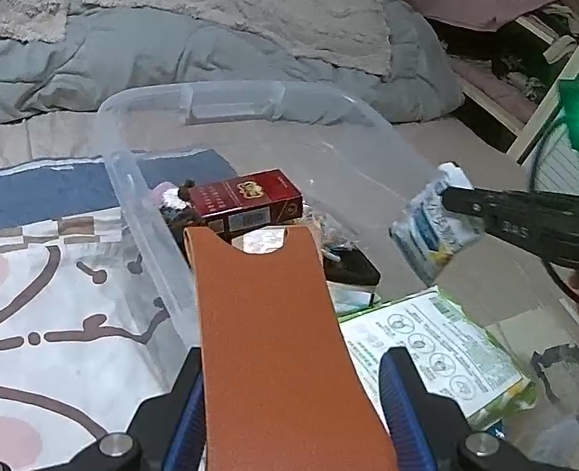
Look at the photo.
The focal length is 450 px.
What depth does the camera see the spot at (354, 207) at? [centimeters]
45.8 centimeters.
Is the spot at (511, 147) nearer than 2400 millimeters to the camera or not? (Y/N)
Y.
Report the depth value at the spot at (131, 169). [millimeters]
264 millimeters.
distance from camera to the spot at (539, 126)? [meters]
0.990 meters.
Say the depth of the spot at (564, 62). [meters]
0.906 meters.
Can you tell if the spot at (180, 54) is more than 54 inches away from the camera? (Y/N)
N.
